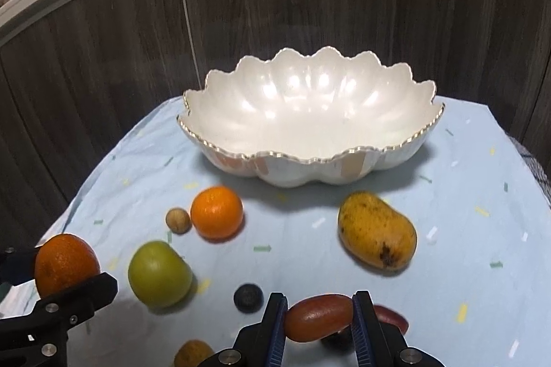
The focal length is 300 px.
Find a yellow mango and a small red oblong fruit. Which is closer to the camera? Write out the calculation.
Yellow mango: pixel (376, 236), depth ≈ 19.6 cm
Small red oblong fruit: pixel (318, 316), depth ≈ 10.7 cm
Comparison: 10.7 < 19.6
Answer: small red oblong fruit
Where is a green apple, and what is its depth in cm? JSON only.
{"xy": [159, 273], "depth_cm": 17.0}
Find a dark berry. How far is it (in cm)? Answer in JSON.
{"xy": [247, 297], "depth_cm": 19.1}
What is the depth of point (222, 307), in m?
0.195
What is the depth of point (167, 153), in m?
0.322
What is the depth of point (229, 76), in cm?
34.4
